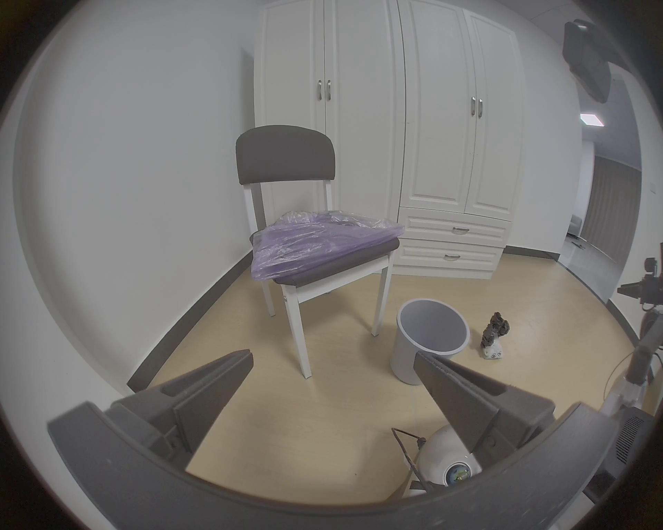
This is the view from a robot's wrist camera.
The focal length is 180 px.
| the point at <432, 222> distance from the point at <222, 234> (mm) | 1229 |
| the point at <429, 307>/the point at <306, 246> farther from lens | point at <429, 307> |
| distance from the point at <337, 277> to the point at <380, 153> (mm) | 733 |
